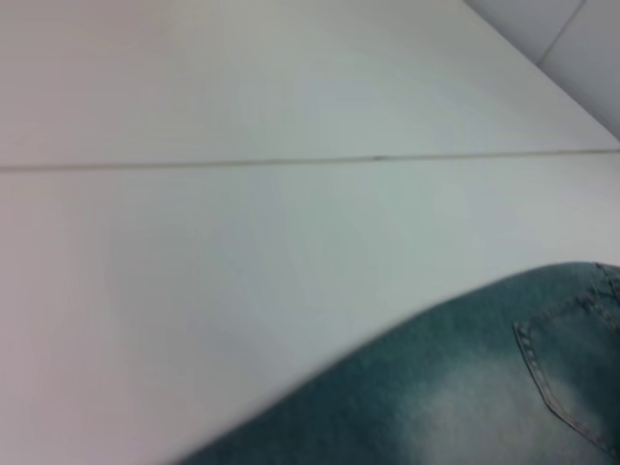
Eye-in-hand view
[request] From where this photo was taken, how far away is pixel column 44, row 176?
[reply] approximately 31.8 centimeters
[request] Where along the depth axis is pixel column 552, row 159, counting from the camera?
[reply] approximately 64.8 centimeters
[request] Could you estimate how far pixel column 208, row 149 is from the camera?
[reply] approximately 39.8 centimeters
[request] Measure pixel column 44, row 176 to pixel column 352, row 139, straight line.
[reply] approximately 25.3 centimeters
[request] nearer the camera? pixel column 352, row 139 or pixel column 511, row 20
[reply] pixel column 352, row 139
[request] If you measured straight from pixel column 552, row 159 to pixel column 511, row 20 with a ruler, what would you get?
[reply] approximately 38.7 centimeters
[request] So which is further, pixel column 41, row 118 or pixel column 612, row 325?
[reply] pixel column 612, row 325
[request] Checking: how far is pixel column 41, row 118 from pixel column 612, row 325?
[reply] approximately 41.4 centimeters
